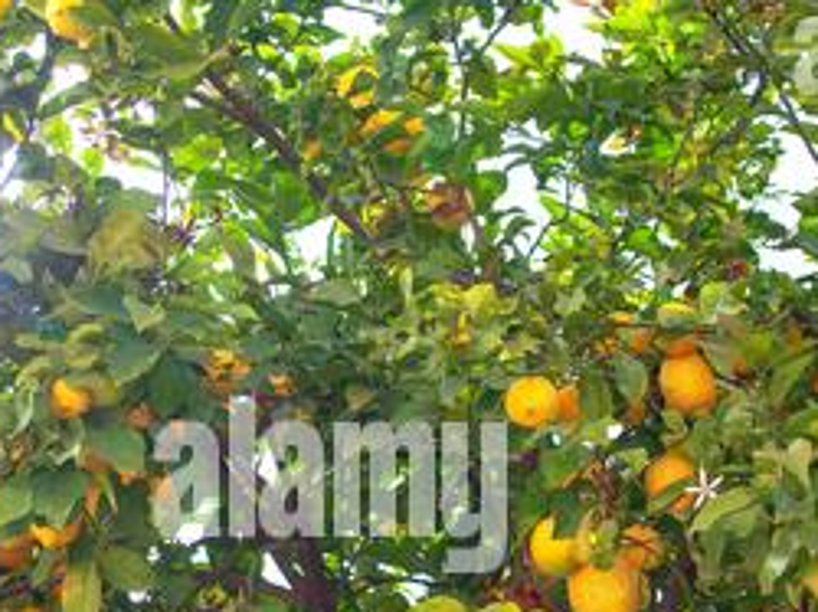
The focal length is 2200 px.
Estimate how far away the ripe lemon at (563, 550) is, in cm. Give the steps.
Edge pixels: (528, 546), (590, 546)
True span ≈ 7.3 cm
Apparent span = 590 − 528 = 62 px
Distance from the camera = focal length × true span ÷ apparent span = 2200 × 7.3 ÷ 62 = 259.0 cm
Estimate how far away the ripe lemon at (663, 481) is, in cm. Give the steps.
Edge pixels: (673, 450), (673, 511)
True span ≈ 7.1 cm
Apparent span = 511 − 450 = 61 px
Distance from the camera = focal length × true span ÷ apparent span = 2200 × 7.1 ÷ 61 = 256.1 cm
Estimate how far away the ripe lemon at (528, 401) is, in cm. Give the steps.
Edge pixels: (503, 401), (560, 401)
True span ≈ 6.6 cm
Apparent span = 560 − 503 = 57 px
Distance from the camera = focal length × true span ÷ apparent span = 2200 × 6.6 ÷ 57 = 254.7 cm
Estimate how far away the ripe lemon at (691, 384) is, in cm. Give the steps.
Edge pixels: (657, 384), (718, 384)
True span ≈ 7.2 cm
Apparent span = 718 − 657 = 61 px
Distance from the camera = focal length × true span ÷ apparent span = 2200 × 7.2 ÷ 61 = 259.7 cm
